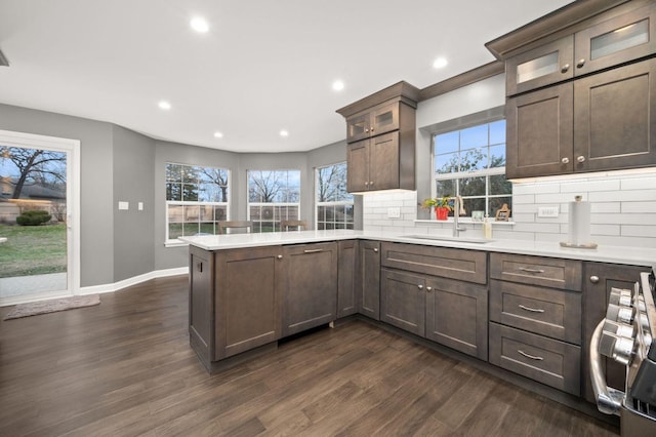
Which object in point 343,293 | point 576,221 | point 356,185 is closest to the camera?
point 576,221

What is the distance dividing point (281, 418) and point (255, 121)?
144 inches

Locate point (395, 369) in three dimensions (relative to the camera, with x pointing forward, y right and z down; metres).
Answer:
(2.00, 0.50, 1.13)

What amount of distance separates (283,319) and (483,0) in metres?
2.71

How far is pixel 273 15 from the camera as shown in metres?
1.87

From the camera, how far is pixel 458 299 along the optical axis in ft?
6.85

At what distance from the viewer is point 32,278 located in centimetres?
364

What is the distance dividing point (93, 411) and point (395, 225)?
120 inches

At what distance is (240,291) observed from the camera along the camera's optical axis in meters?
2.04

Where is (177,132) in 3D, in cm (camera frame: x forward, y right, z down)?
(454, -254, -145)

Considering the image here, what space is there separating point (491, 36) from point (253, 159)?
481 centimetres

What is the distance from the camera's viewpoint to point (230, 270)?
1977mm

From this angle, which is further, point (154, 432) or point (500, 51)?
point (500, 51)

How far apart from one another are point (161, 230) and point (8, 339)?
2.72 m

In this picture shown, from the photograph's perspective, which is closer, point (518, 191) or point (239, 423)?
point (239, 423)

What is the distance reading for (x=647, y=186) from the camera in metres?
1.80

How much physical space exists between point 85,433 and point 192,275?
108cm

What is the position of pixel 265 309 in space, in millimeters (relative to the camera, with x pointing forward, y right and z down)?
(2178, -503, 736)

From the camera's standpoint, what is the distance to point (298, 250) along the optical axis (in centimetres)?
238

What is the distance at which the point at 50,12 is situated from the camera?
1.86m

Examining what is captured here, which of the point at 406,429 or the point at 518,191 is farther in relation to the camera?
the point at 518,191

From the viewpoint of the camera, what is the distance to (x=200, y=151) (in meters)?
5.43

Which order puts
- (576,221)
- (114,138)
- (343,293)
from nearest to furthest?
1. (576,221)
2. (343,293)
3. (114,138)
